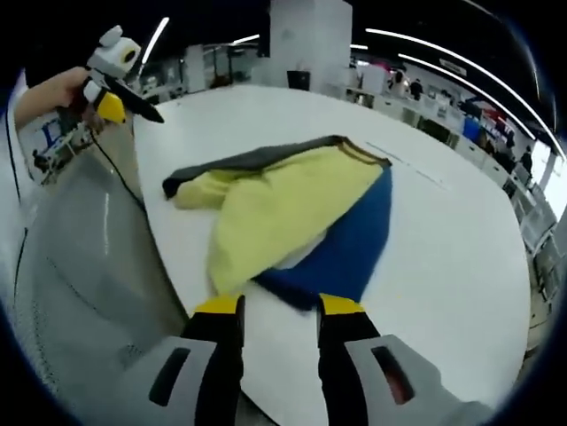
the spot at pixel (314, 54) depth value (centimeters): 199.8
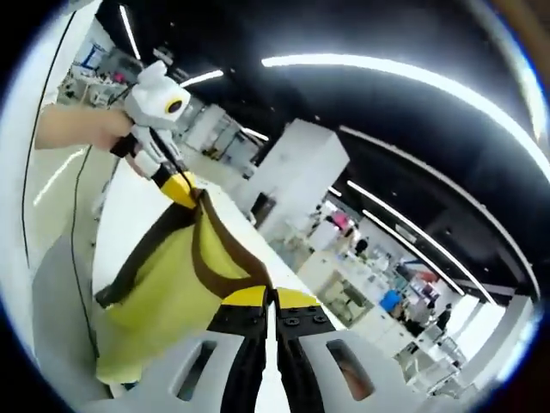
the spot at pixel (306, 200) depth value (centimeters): 344.9
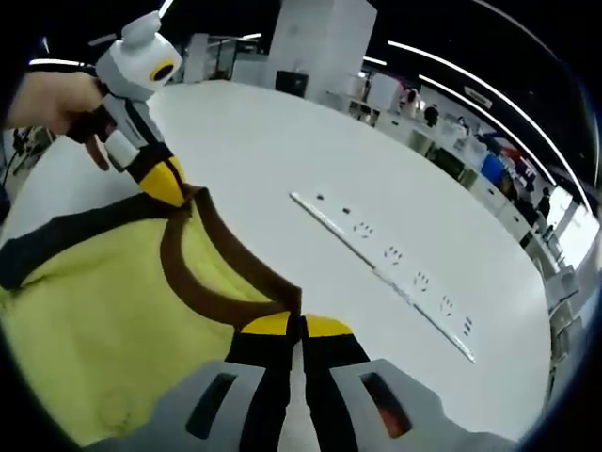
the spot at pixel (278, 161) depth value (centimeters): 28.1
